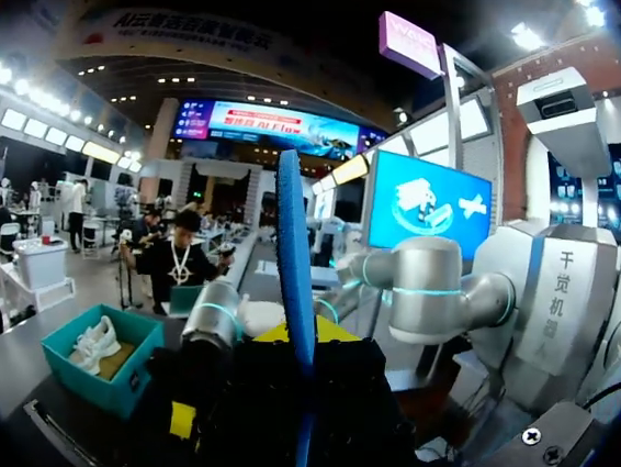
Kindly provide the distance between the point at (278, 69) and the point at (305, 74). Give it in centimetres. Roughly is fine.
Approximately 68 centimetres.
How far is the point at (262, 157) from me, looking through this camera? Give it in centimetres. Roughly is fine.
Approximately 670 centimetres.
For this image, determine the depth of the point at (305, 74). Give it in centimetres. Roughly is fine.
Approximately 467 centimetres.
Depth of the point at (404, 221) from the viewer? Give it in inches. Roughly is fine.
Approximately 59 inches.
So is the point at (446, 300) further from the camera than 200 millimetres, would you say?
Yes.
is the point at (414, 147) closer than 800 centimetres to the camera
Yes.
